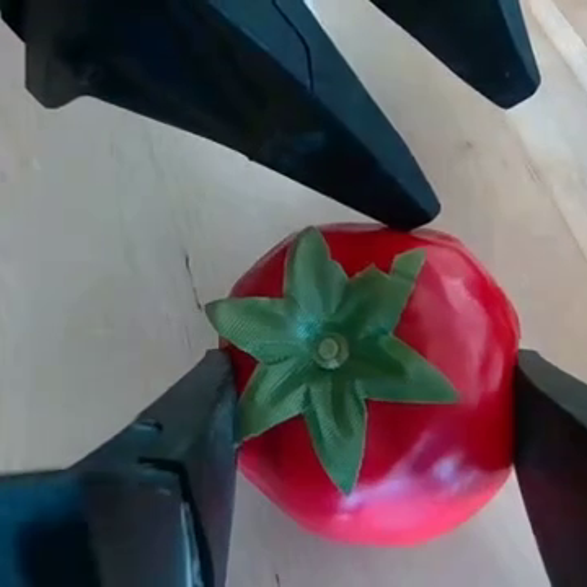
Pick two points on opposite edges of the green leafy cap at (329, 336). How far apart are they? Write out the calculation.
Real size ≈ 4.3 cm
Edges: (302, 231), (361, 458)
Size in the image = sqrt((361 - 302)^2 + (458 - 231)^2) = 235 px
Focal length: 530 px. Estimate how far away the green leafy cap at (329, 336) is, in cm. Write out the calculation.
Distance from the camera = focal length * real size / size in the image = 530 * 4.3 / 235 = 9.7 cm
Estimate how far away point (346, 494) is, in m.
0.088
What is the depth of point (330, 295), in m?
0.096
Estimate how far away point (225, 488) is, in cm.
8.4
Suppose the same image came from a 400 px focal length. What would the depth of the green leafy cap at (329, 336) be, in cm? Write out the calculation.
Distance from the camera = focal length * real size / size in the image = 400 * 4.3 / 235 = 7.3 cm
